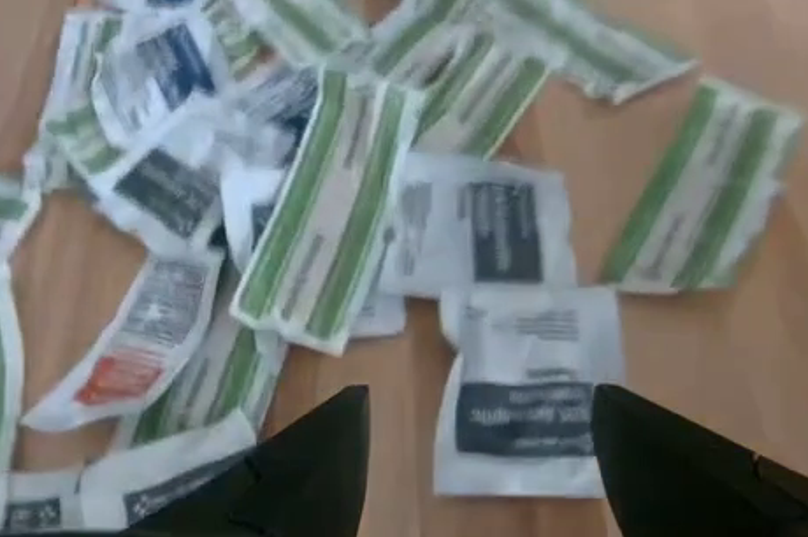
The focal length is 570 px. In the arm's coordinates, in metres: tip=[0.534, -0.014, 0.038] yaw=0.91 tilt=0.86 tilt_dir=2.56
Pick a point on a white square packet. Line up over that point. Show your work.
White square packet: at (527, 409)
Going straight down, the gripper lands at: (492, 449)
Error right in the image: about 0.010 m
Error up in the image: about 0.010 m
Image right, in the arm's axes = (cos(yaw), sin(yaw)) = (cos(0.91), sin(0.91)) = (0.614, 0.790)
Image up, in the arm's axes = (-sin(yaw), cos(yaw)) = (-0.790, 0.614)
Move = error right * image right + error up * image up = 0.010 * (0.614, 0.790) + 0.010 * (-0.790, 0.614) = (-0.002, 0.014) m
Target = tip + move = (0.534, -0.014) + (-0.002, 0.014) = (0.532, 0.000) m
Length of the move = sqrt((-0.002)^2 + 0.014^2) = 0.014 m
Lined up already (within 0.02 m)? 0.014 < 0.02, so yes
